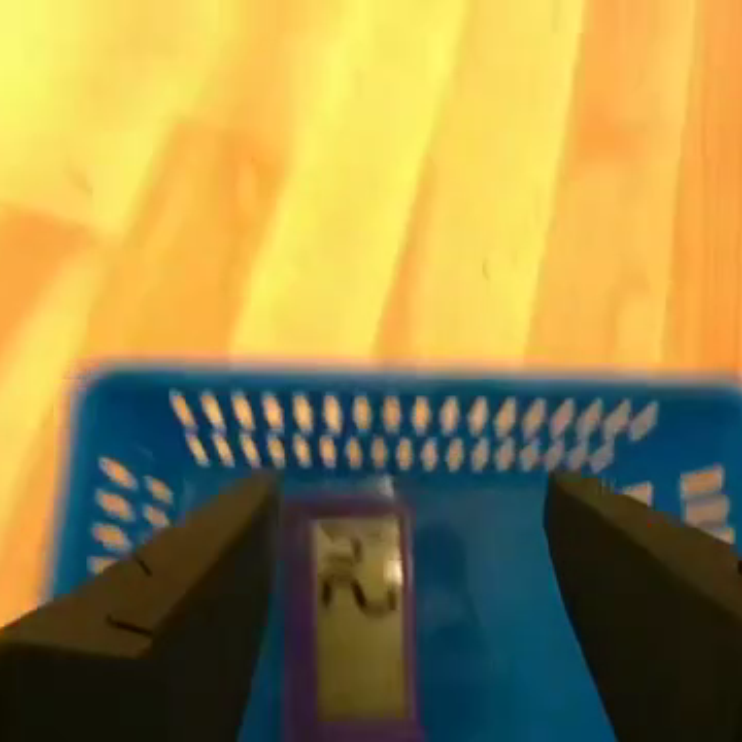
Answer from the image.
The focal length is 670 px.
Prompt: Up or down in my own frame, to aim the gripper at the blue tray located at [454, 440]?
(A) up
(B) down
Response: (B) down

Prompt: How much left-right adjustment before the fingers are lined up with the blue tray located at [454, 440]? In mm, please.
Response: 16 millimetres right

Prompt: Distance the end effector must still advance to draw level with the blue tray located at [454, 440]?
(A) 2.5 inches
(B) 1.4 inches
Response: (A) 2.5 inches

